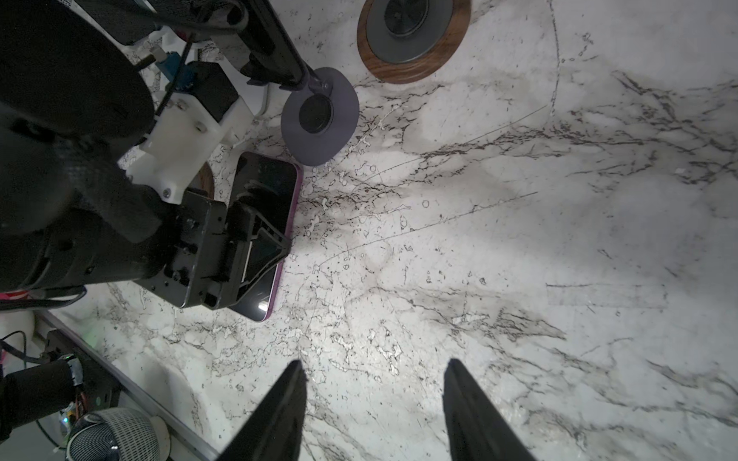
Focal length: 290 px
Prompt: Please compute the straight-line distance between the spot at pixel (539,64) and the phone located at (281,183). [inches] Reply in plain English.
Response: 8.9 inches

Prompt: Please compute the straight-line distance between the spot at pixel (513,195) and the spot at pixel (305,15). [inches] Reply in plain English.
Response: 10.1 inches

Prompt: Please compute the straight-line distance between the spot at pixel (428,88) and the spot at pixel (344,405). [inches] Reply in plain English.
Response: 10.0 inches

